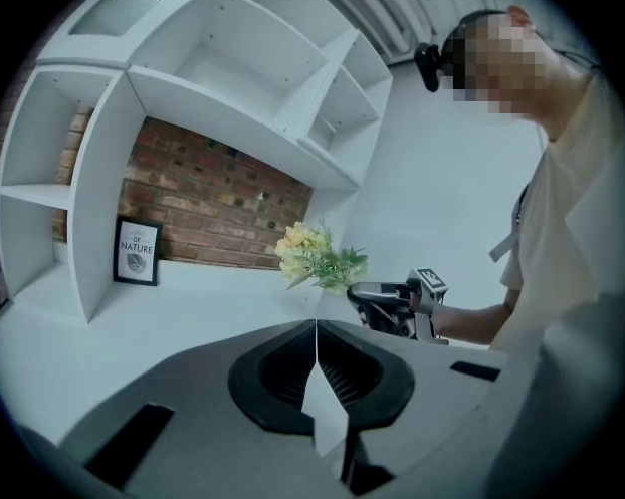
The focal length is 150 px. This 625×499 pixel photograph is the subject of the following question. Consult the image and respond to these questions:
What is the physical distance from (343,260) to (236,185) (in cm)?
50.7

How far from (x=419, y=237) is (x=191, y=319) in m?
0.927

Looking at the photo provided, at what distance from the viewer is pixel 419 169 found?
647 millimetres

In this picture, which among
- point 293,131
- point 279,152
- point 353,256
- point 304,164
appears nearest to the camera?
point 353,256

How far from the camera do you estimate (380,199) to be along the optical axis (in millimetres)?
790

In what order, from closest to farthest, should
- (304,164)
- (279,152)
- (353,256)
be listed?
(353,256) < (279,152) < (304,164)

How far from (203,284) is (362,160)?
2.434 ft

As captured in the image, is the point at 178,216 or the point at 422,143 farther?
the point at 422,143

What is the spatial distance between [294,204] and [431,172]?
0.718 metres

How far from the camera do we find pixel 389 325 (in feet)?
0.771

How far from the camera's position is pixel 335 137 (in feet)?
2.002

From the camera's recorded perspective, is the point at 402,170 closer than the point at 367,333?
No

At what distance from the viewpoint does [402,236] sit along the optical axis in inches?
27.15

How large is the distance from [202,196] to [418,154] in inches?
41.20

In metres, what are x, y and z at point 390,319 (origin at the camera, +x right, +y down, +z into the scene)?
(0.136, 0.123, 0.235)

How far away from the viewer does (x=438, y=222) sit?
57.5 cm

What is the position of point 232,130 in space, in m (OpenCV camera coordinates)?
(-0.202, -0.304, 0.298)

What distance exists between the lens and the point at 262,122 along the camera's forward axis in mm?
255

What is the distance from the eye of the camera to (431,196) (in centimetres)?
60.4

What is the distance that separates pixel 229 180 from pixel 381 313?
62.8 cm

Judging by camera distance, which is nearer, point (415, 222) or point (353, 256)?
point (353, 256)

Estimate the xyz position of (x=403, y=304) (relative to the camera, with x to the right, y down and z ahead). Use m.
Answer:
(0.154, 0.094, 0.228)

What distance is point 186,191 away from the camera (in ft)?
1.363
